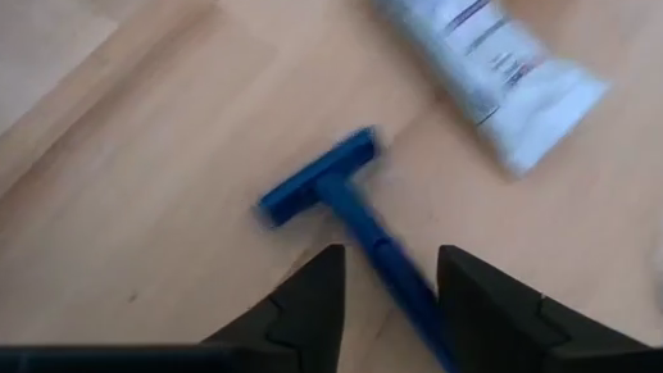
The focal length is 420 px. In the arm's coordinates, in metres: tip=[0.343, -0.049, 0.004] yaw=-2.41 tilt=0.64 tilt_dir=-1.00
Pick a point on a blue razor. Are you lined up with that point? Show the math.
Blue razor: at (359, 222)
Spot straight below the gripper: (390, 269)
Error right in the image ≈ -0.008 m
Error up in the image ≈ 0.013 m
Image right, in the arm's axes = (cos(yaw), sin(yaw)) = (cos(-2.41), sin(-2.41)) = (-0.744, -0.668)
Image up, in the arm's axes = (-sin(yaw), cos(yaw)) = (0.668, -0.744)
Move = error right · image right + error up · image up = -0.008 · (-0.744, -0.668) + 0.013 · (0.668, -0.744) = (0.015, -0.004) m
New position = tip + move = (0.343, -0.049) + (0.015, -0.004) = (0.358, -0.053) m
Length of the move = √(0.015² + (-0.004)²) = 0.016 m
Lined up (within 0.02 m)? 0.016 < 0.02, so yes
